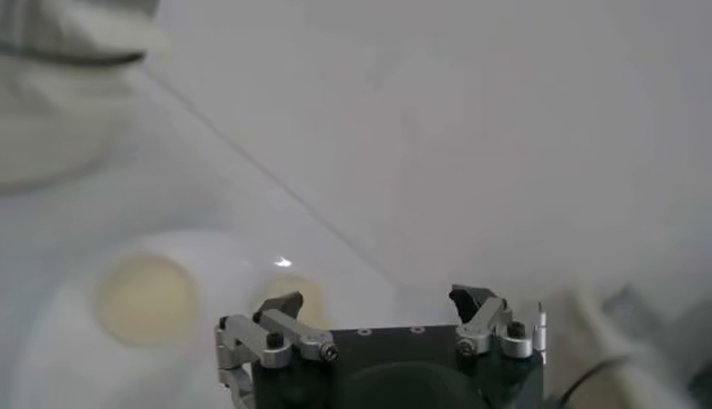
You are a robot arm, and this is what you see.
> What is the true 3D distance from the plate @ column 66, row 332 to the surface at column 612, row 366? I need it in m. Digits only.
0.52
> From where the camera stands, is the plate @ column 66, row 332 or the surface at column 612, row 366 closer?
plate @ column 66, row 332
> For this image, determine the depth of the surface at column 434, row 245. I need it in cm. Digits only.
62
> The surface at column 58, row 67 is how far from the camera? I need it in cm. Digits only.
28
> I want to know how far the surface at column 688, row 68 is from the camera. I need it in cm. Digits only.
44
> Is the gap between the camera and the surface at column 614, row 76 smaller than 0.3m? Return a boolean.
false
